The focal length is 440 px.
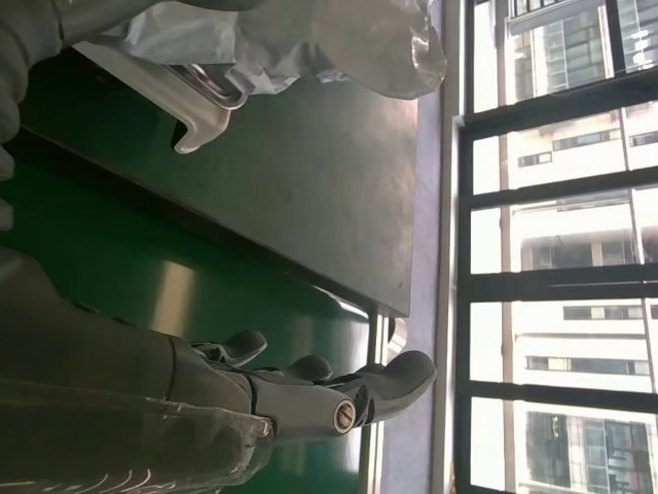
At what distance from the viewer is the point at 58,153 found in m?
0.260

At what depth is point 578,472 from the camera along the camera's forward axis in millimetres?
2236

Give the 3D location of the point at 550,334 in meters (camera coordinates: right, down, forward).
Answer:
(1.200, 0.477, 2.419)

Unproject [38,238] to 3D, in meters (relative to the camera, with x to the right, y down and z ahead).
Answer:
(-0.191, -0.006, 0.284)

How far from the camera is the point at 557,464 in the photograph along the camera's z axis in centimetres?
228.2

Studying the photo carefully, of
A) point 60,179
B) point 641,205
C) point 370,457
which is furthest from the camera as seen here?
point 641,205

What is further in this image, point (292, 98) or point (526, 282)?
point (526, 282)

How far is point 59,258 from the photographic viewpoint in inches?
11.60

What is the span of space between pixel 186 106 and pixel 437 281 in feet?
7.281

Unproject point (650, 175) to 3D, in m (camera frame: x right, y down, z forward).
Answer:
(1.653, -0.368, 2.314)

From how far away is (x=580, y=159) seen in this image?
2509 millimetres

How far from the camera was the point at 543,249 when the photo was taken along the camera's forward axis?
8.239 ft

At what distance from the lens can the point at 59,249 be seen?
29.5 centimetres

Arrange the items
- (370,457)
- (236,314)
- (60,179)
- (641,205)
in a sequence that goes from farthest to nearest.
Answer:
1. (641,205)
2. (370,457)
3. (236,314)
4. (60,179)

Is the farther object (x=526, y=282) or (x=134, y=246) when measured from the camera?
(x=526, y=282)

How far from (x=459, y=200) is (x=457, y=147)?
0.307 m

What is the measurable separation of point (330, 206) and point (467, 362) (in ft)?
7.030

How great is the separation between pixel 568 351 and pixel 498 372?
0.372 metres

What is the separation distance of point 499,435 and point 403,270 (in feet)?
7.064

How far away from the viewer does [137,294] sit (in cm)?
34.0

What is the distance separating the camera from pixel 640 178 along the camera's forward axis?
233.1 cm

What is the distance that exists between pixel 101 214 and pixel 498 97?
3.084m

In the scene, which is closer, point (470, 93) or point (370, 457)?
point (370, 457)
